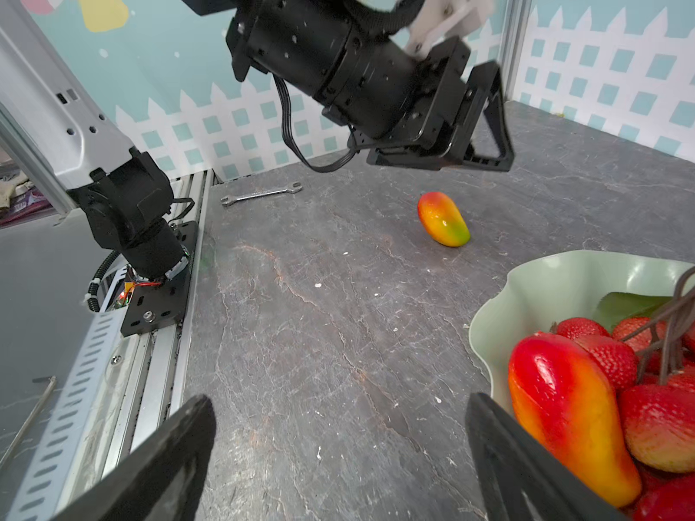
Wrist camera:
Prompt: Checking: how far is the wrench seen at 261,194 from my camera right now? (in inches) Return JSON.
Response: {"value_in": 20.7}

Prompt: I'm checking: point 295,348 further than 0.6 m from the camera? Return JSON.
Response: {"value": false}

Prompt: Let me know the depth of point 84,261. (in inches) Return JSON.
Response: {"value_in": 18.0}

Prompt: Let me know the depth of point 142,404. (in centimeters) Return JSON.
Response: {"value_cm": 28.1}

